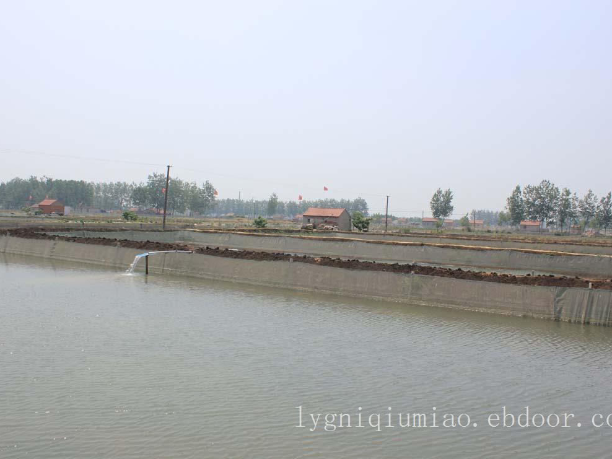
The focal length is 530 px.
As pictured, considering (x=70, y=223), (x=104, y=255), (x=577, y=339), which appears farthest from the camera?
(x=70, y=223)

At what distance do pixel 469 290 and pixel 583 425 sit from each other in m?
10.4

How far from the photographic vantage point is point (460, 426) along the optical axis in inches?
362

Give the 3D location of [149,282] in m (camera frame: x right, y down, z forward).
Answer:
(-7.24, 2.47, 24.65)

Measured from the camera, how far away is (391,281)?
21427mm

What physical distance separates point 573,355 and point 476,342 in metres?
2.49

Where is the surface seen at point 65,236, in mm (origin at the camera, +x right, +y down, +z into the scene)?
(-18003, 562, 39889)

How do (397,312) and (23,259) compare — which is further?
(23,259)

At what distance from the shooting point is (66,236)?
138 feet

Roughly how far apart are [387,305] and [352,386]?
993cm

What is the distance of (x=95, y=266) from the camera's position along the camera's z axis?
1210 inches

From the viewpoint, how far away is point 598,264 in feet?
101

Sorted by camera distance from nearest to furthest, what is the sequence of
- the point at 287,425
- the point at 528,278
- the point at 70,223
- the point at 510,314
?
the point at 287,425 < the point at 510,314 < the point at 528,278 < the point at 70,223

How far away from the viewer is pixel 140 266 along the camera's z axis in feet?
93.9

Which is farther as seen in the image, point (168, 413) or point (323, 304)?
point (323, 304)

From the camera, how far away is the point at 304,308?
63.1 ft

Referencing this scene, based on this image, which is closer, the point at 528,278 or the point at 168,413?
the point at 168,413

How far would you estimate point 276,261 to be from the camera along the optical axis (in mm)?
26090

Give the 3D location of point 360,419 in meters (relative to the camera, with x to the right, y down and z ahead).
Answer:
(0.94, 3.30, 9.24)

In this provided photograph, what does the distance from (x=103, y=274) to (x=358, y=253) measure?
18.0 meters

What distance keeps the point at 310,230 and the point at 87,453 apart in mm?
68454

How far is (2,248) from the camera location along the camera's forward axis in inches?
1441

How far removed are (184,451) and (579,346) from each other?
39.0ft
